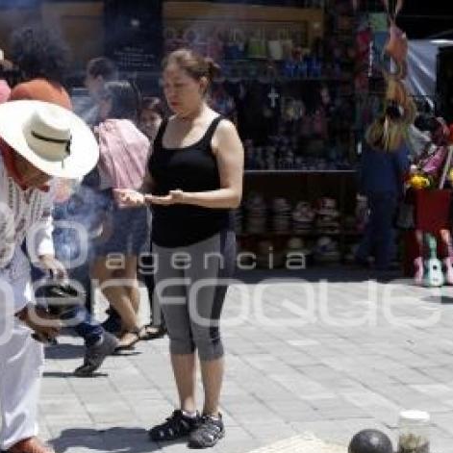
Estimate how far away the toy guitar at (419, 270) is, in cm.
990.6
